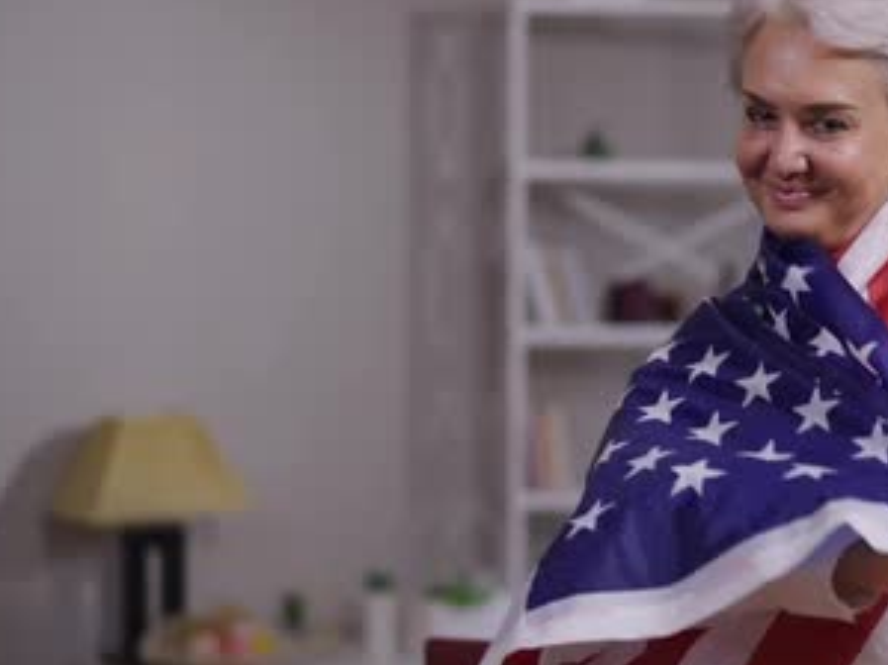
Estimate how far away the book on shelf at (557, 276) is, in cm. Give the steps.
Edge pixels: (561, 244), (561, 323)
Real span ≈ 18.2 cm
Span in the image = 323 - 244 = 79 px
Focal length ≈ 2430 px
Depth = focal length × real span / span in the image = 2430 × 18.2 / 79 = 559.8 cm
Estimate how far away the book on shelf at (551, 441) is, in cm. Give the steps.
Edge pixels: (550, 403), (552, 490)
Real span ≈ 20.1 cm
Span in the image = √((552 - 550)² + (490 - 403)²) = 87 px
Depth = focal length × real span / span in the image = 2430 × 20.1 / 87 = 561.4 cm
